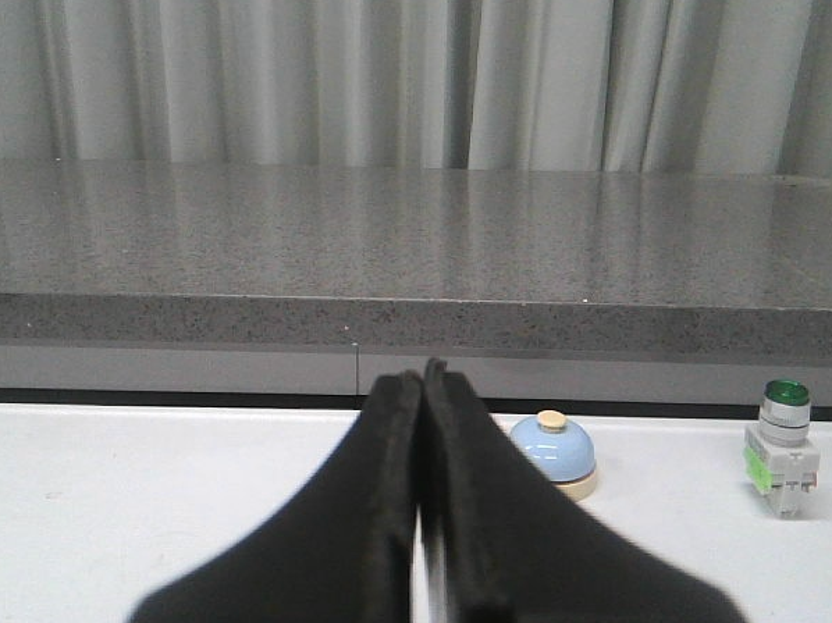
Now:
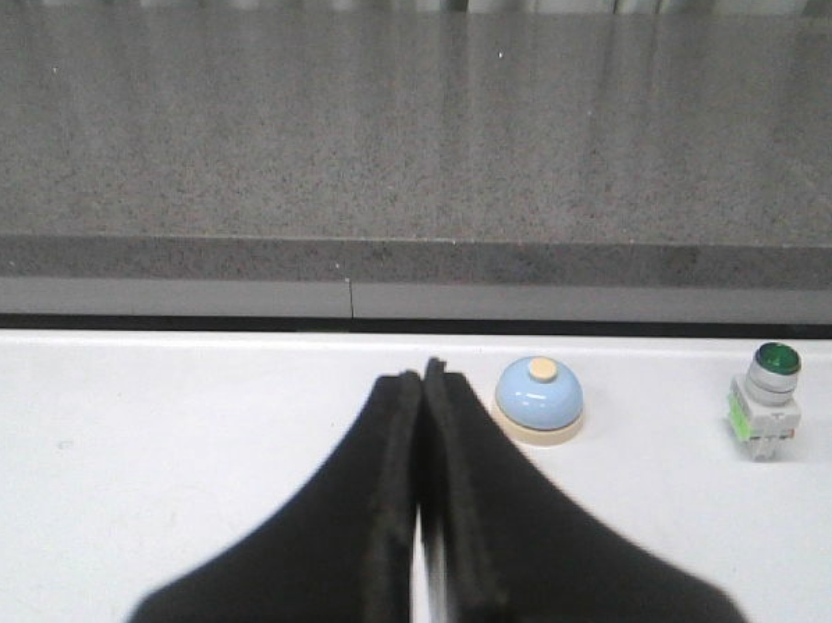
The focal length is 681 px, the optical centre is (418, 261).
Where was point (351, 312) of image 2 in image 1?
[356, 389]
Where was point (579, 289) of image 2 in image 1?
[584, 359]
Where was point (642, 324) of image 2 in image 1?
[650, 400]
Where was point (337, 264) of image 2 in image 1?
[346, 326]
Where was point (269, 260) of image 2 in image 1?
[279, 322]
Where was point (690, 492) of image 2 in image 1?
[716, 544]
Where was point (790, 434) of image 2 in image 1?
[813, 481]
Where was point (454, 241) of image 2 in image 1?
[460, 301]
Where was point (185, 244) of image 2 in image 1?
[200, 303]
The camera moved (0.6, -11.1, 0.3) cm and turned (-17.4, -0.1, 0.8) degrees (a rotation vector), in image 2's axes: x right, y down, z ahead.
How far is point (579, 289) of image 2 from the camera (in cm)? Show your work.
Match in image 1: (584, 359)
Lens distortion: small
Without the rotation = (584, 359) rotated by (17.4, 0.1, -0.8) degrees = (586, 148)
Shift in y = 148 - 289 = -141 px
Pixels from centre = 148 - 261 = -113 px
Depth = (focal length · move down - pixels from centre · move ahead) / shift = (681 · (-11.1) - (-113) · 0.3) / (-141) = (-7559.1 - (-33.9)) / (-141) = -7525.2 / (-141) = 53.4 cm
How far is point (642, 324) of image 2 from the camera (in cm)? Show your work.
Match in image 1: (650, 400)
Lens distortion: small
Without the rotation = (650, 400) rotated by (17.4, 0.1, -0.8) degrees = (648, 188)
Shift in y = 188 - 324 = -136 px
Pixels from centre = 188 - 261 = -73 px
Depth = (focal length · move down - pixels from centre · move ahead) / shift = (681 · (-11.1) - (-73) · 0.3) / (-136) = (-7559.1 - (-21.9)) / (-136) = -7537.2 / (-136) = 55.4 cm
